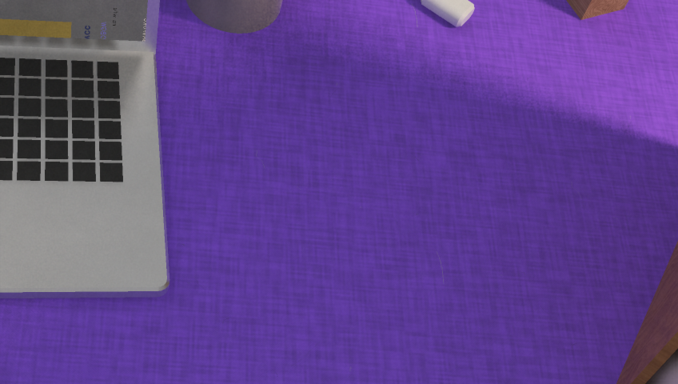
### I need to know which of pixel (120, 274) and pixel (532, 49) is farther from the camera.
pixel (532, 49)

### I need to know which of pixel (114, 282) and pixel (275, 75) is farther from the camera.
pixel (275, 75)

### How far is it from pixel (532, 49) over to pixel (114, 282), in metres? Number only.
0.434

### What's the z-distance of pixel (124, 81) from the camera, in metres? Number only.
0.913

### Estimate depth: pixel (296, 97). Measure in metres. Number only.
0.956

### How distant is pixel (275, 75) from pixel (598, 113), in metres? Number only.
0.275

